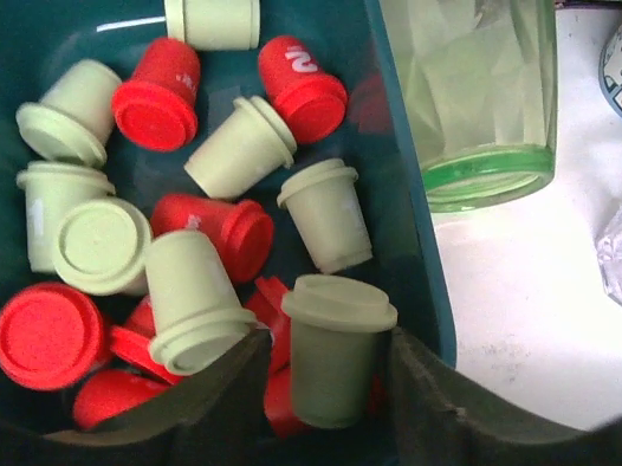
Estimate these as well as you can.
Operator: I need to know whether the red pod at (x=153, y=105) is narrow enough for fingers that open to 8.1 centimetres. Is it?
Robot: yes
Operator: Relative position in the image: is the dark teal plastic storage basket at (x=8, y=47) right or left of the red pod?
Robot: left
